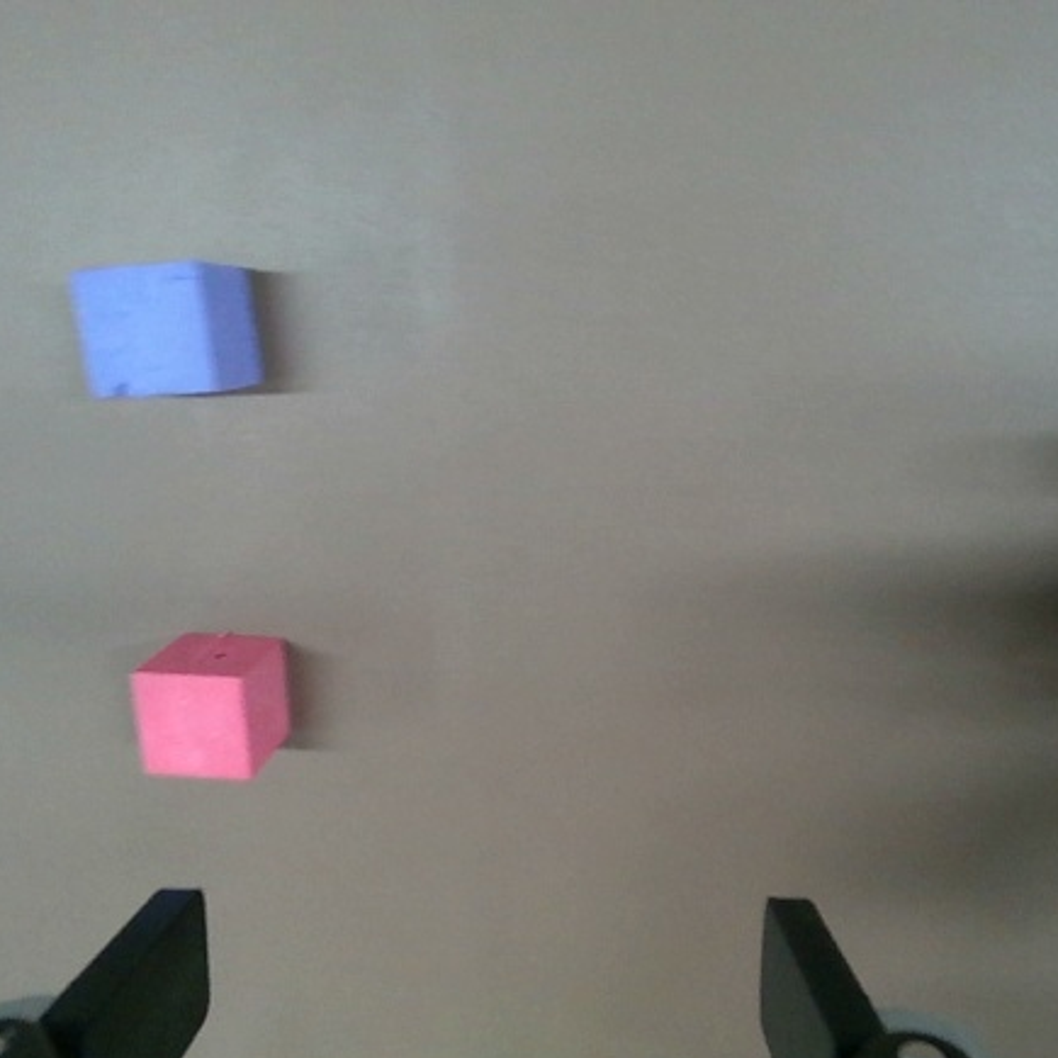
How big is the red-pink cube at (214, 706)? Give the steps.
Actual size ≈ 8.1 cm
Edge pixels: (134, 706), (288, 706)
Size in the image = 288 − 134 = 154 px
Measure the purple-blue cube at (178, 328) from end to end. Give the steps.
Actual size ≈ 8.1 cm
Edge pixels: (82, 336), (254, 322)
Size in the image = √((254 − 82)² + (336 − 322)²) = 173 px
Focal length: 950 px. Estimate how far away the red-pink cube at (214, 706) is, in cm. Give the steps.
Distance from the camera = focal length × actual size ÷ size in the image = 950 × 8.1 ÷ 154 = 50.0 cm
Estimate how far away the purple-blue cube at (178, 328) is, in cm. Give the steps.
Distance from the camera = focal length × actual size ÷ size in the image = 950 × 8.1 ÷ 173 = 44.5 cm
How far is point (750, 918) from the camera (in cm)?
56.2
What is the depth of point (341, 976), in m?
0.60
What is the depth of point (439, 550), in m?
0.51
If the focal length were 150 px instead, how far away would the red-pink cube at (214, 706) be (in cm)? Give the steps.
Distance from the camera = focal length × actual size ÷ size in the image = 150 × 8.1 ÷ 154 = 7.9 cm
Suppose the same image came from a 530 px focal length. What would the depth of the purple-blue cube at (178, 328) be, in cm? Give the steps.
Distance from the camera = focal length × actual size ÷ size in the image = 530 × 8.1 ÷ 173 = 24.8 cm
